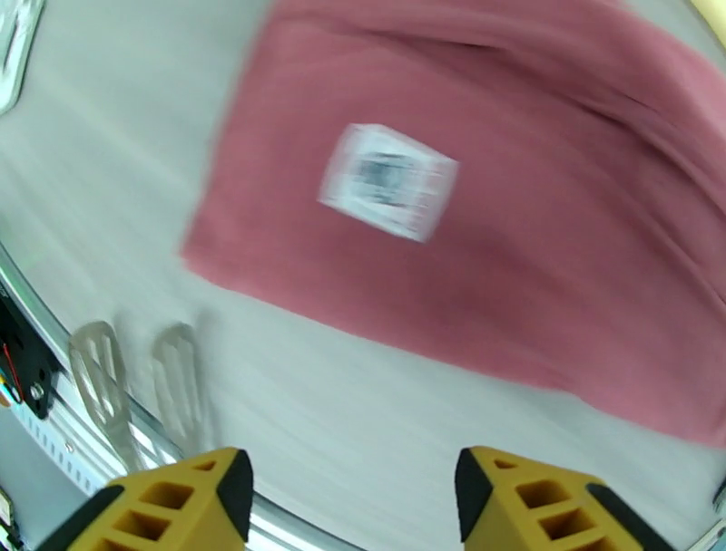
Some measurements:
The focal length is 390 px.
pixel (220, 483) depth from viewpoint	6.9 centimeters
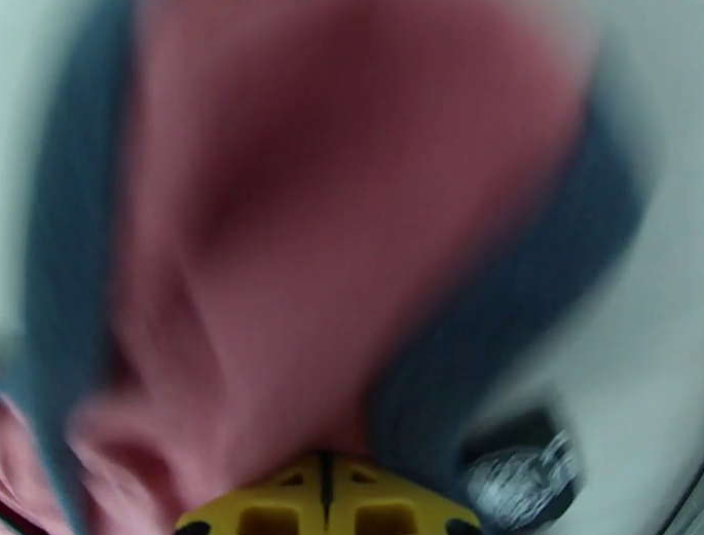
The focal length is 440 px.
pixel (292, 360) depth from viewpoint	7.7 centimeters
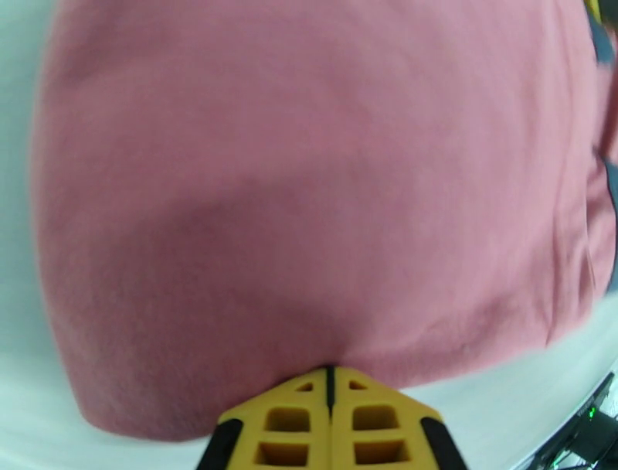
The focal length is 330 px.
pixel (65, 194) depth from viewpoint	6.1 centimeters
